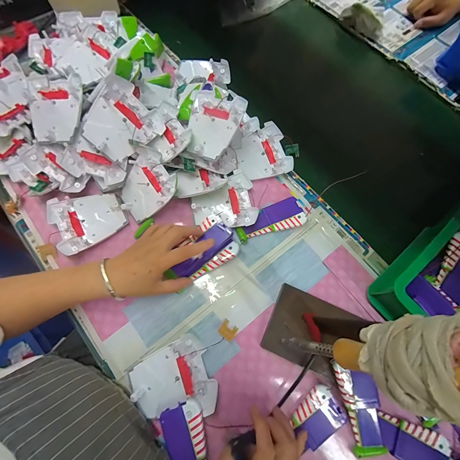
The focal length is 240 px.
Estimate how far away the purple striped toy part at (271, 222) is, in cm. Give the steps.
Edges: (237, 235), (307, 207)
True size: about 13.0 cm
Size in the image = sqrt((307 - 237)^2 + (235 - 207)^2) = 75 px
Depth = focal length * true size / size in the image = 240 * 13.0 / 75 = 41.6 cm
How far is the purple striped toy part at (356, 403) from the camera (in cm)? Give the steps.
Edges: (334, 361), (357, 457)
True size: about 13.6 cm
Size in the image = sqrt((357 - 334)^2 + (457 - 361)^2) = 99 px
Depth = focal length * true size / size in the image = 240 * 13.6 / 99 = 33.0 cm
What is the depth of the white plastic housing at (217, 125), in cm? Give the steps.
Edges: (225, 97), (210, 160)
True size: about 10.6 cm
Size in the image = sqrt((225 - 210)^2 + (160 - 97)^2) = 65 px
Depth = focal length * true size / size in the image = 240 * 10.6 / 65 = 39.1 cm
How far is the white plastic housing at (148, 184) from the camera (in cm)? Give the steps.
Edges: (160, 154), (135, 221)
True size: about 11.8 cm
Size in the image = sqrt((160 - 135)^2 + (221 - 154)^2) = 72 px
Depth = focal length * true size / size in the image = 240 * 11.8 / 72 = 39.3 cm
